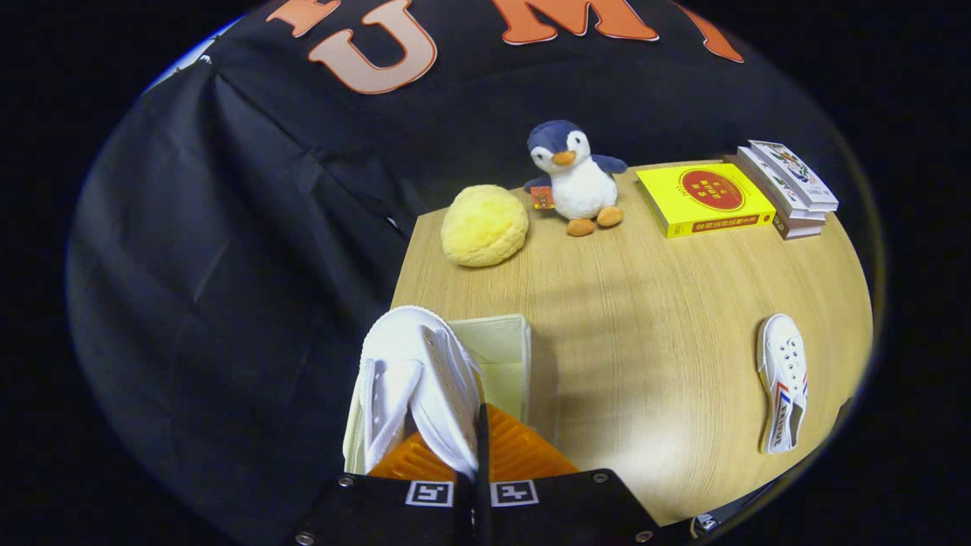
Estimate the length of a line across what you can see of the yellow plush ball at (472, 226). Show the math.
Real span ≈ 14.9 cm
Opposite edges: (442, 226), (528, 226)
Apparent span = 528 − 442 = 86 px
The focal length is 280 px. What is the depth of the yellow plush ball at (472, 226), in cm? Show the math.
Distance = focal length × real span ÷ apparent span = 280 × 14.9 ÷ 86 = 48.5 cm
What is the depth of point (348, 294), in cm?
94.4
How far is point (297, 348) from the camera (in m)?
0.742
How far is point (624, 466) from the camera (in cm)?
24.8
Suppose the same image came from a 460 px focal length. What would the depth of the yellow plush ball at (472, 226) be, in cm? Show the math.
Distance = focal length × real span ÷ apparent span = 460 × 14.9 ÷ 86 = 79.7 cm
